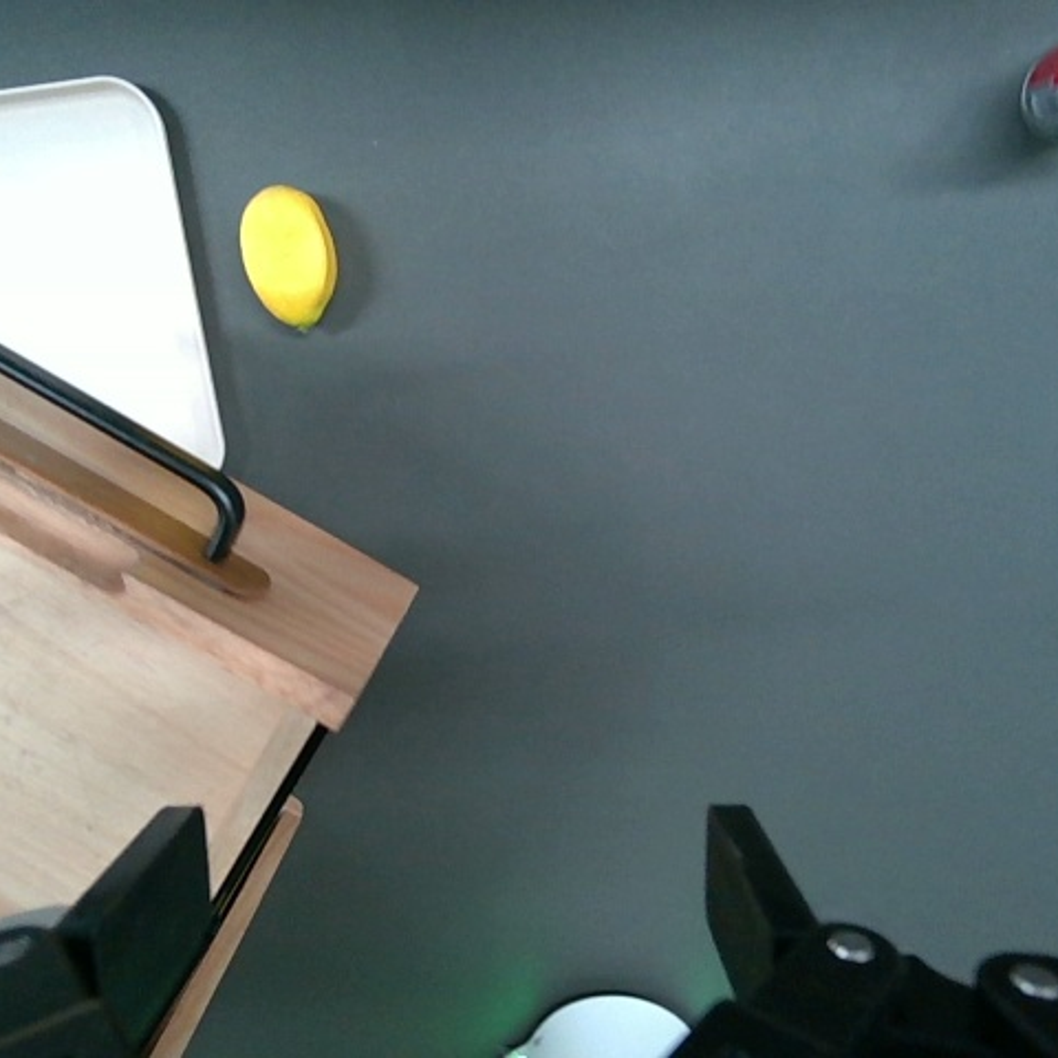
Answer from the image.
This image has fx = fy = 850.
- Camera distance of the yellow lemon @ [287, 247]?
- ~51.7 centimetres.
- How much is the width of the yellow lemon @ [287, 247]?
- ~5.5 centimetres.
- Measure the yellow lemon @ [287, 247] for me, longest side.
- ~8.5 centimetres.
